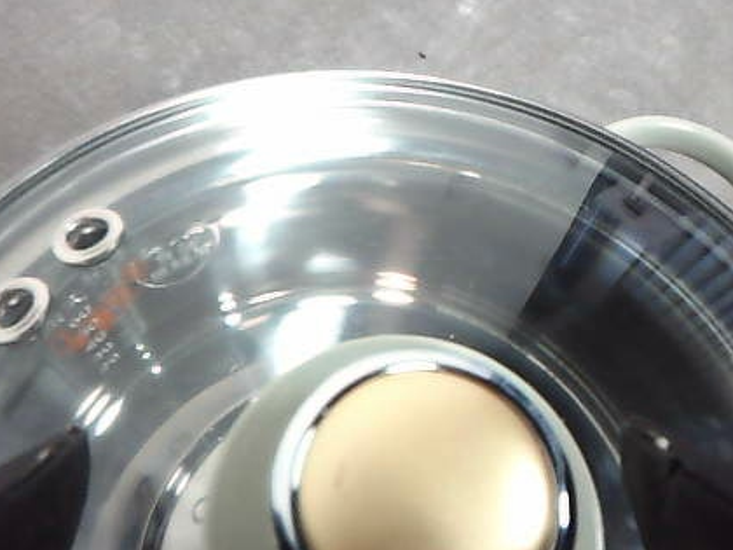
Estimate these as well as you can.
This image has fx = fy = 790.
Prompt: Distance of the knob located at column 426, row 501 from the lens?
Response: 119 mm.

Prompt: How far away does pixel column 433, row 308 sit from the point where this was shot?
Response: 243 mm.

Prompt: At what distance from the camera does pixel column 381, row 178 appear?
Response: 224 mm.

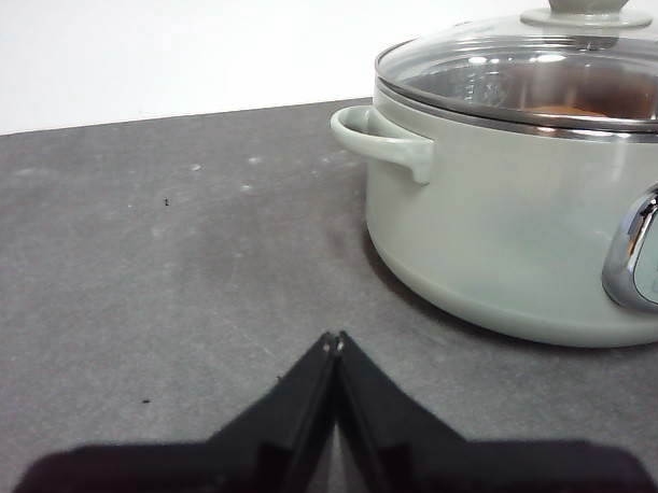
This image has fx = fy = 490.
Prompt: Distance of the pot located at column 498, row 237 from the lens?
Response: 246 mm.

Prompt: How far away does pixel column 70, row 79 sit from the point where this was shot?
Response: 662 mm.

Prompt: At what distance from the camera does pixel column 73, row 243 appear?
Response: 415 mm.

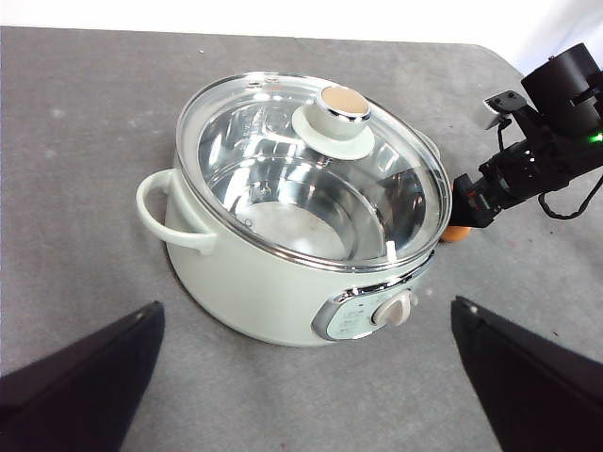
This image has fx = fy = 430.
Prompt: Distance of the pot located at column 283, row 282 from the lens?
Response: 301 mm.

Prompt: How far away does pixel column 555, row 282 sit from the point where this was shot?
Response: 555 mm.

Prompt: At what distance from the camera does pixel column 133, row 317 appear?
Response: 116 mm.

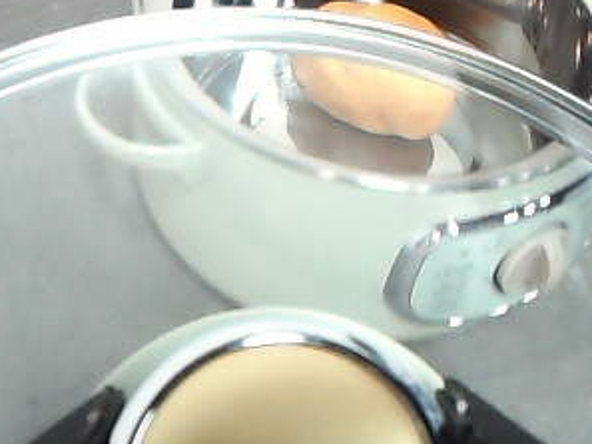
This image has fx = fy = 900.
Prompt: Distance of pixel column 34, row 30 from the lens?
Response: 593 mm.

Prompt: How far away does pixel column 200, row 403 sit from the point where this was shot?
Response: 107 mm.

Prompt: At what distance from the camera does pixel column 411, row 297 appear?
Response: 371 mm.

